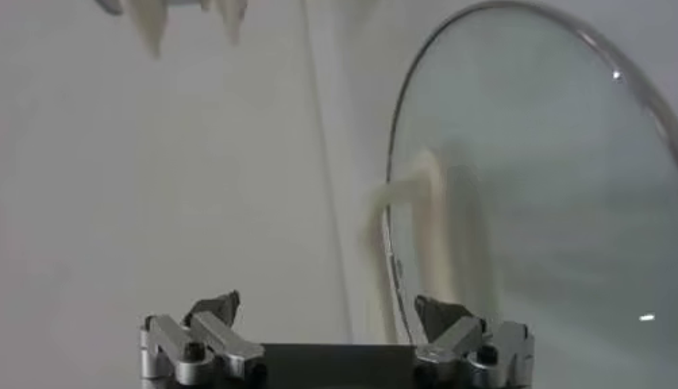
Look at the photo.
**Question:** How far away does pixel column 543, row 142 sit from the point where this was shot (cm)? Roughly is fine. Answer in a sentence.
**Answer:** Pixel column 543, row 142 appears at a camera distance of 23 cm.

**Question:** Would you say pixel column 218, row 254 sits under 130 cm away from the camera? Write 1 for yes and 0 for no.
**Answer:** 1

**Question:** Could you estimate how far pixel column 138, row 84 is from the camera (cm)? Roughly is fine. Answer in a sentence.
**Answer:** The camera sees pixel column 138, row 84 at a depth of 64 cm.

